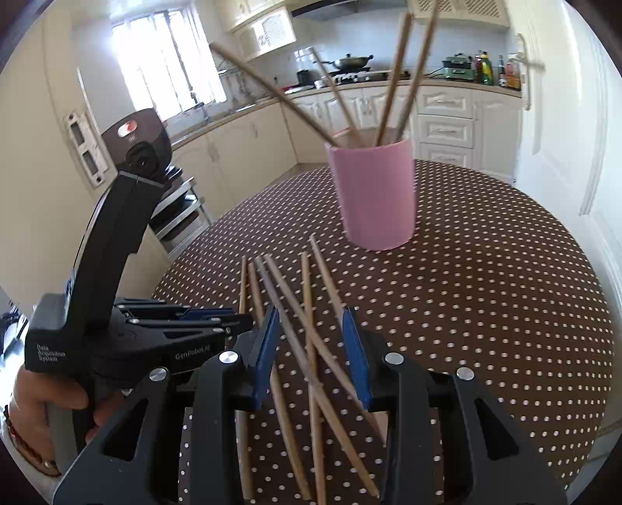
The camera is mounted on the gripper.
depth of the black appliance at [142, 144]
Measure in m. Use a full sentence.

Looking through the camera, the black appliance at [142, 144] is about 0.597 m away.

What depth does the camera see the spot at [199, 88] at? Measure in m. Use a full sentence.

The estimated depth of the spot at [199, 88] from the camera is 1.739 m.

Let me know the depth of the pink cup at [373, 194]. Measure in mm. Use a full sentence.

The pink cup at [373, 194] appears at a camera distance of 201 mm.

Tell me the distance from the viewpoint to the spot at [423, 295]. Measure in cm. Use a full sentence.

In this image, the depth of the spot at [423, 295] is roughly 18.2 cm.

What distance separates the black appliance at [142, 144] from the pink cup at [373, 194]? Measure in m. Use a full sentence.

The 3D distance between the black appliance at [142, 144] and the pink cup at [373, 194] comes to 0.792 m.

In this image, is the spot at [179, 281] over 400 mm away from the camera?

no

